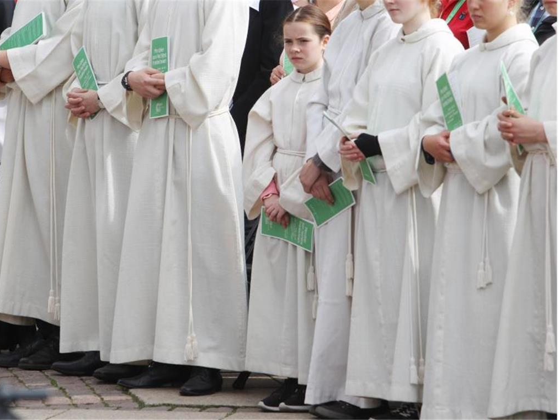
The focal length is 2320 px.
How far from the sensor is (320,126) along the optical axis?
11.4 metres

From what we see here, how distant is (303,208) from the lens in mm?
11680

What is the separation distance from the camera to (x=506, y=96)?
876cm

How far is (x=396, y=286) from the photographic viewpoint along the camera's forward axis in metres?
10.3

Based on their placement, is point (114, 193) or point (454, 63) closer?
point (454, 63)

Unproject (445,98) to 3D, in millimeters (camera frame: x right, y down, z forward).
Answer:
(685, -461, 9571)

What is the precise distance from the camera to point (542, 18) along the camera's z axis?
11071mm

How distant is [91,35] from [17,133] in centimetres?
134

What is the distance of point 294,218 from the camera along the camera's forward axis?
1188cm

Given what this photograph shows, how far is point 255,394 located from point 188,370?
71 centimetres

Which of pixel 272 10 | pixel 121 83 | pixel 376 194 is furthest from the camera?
pixel 272 10

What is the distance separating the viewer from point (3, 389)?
4.13 m

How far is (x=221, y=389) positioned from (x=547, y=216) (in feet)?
14.4

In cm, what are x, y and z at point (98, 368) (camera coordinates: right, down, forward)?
(-107, 93, 1367)

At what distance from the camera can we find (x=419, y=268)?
1009 centimetres

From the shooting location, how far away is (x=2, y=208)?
14.8 m

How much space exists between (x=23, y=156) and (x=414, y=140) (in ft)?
17.3

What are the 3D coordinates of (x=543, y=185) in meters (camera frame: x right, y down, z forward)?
(0.98, -0.09, 8.66)

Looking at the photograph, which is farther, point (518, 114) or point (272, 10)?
point (272, 10)

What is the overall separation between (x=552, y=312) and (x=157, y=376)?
4532mm

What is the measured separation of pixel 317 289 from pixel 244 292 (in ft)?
3.63

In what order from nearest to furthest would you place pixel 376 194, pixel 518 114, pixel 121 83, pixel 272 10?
pixel 518 114
pixel 376 194
pixel 121 83
pixel 272 10
